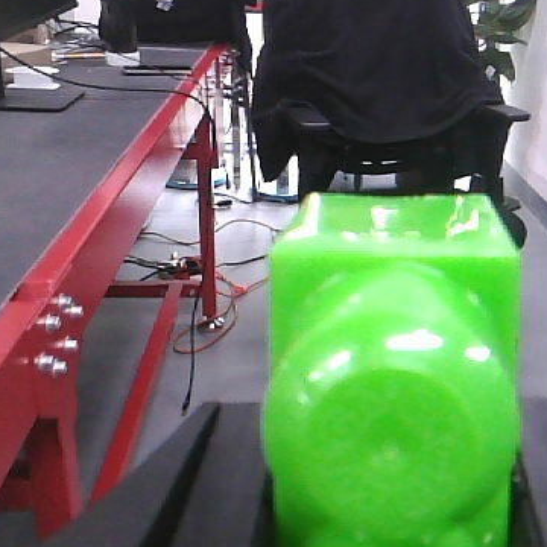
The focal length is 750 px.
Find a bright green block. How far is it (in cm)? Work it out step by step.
Position in the image: (392, 404)
Endpoints: (263, 413), (520, 413)
Apparent size = 520 - 263 = 257 px
True size ~ 3.0 cm
Depth = focal length * true size / apparent size = 750 * 3.0 / 257 = 8.8 cm
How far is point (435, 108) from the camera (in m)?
2.075
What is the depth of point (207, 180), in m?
2.074
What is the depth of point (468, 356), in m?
0.085
